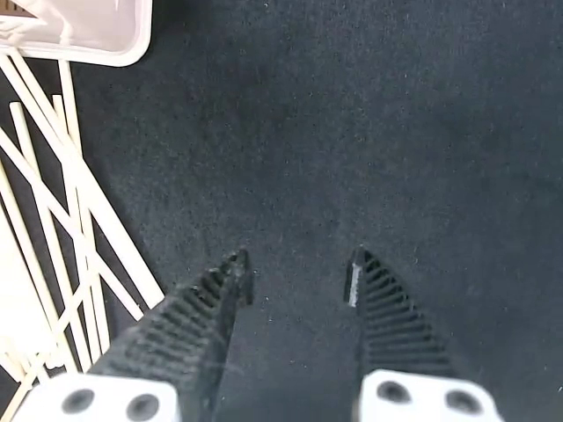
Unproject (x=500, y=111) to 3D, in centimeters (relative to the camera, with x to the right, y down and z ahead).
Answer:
(13.3, -5.6, 23.8)

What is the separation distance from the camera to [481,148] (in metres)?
0.242

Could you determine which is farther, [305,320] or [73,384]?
[305,320]

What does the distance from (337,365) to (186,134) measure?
178 millimetres

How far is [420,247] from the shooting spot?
0.254m

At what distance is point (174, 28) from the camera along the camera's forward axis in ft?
0.746

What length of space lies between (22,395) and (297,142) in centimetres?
24.7

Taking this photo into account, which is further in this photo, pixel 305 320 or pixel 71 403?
pixel 305 320

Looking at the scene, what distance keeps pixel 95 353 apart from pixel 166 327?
0.667ft

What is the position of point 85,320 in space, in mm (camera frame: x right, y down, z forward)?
(-122, 74, 257)

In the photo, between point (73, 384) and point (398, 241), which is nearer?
point (73, 384)

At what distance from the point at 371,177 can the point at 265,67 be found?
3.59 inches

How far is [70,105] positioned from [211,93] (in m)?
0.082

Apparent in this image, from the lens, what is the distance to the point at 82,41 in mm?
223

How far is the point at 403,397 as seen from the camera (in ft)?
0.244

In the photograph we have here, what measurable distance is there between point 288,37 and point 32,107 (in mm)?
154

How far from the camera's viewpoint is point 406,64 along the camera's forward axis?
233 mm

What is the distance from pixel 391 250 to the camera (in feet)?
0.833

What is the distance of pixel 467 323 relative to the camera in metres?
0.264

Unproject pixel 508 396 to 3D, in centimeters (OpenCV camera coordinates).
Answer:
(16.0, 13.1, 27.4)

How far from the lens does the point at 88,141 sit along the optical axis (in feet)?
0.782
